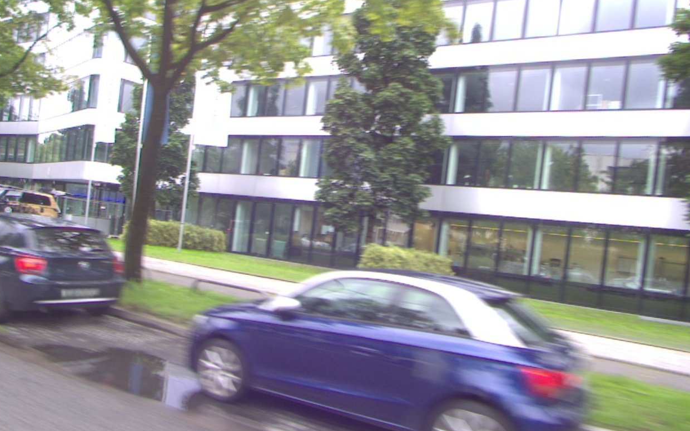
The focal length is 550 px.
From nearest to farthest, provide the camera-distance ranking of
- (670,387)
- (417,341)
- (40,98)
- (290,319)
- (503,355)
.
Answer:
1. (503,355)
2. (417,341)
3. (290,319)
4. (670,387)
5. (40,98)

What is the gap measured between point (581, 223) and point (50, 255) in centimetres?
2078

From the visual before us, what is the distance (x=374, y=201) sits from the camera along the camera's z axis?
2127cm

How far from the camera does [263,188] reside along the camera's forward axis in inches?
1220

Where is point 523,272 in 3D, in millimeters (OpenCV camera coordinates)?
(7659, 2383, 23875)

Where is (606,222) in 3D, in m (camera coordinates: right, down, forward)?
(10.45, 0.29, 22.44)

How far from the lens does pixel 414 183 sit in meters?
21.5

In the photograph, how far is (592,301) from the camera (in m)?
22.4

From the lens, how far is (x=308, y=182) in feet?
97.0

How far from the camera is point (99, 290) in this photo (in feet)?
24.9

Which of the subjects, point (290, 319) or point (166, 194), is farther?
point (166, 194)

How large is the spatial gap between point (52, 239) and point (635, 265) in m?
20.9

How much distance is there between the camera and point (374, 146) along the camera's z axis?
2429 cm

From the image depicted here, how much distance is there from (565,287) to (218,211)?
19.7 m

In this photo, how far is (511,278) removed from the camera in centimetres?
2411

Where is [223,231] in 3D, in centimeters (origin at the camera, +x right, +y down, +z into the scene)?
(-691, 86, 3081)

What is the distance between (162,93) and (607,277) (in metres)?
19.2

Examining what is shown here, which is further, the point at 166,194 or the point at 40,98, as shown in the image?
the point at 166,194

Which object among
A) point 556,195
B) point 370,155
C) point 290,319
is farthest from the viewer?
point 556,195

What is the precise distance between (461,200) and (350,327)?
21.6m

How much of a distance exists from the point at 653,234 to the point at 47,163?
128ft

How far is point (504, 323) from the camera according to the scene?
4.09 metres

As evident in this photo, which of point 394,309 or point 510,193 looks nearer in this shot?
point 394,309
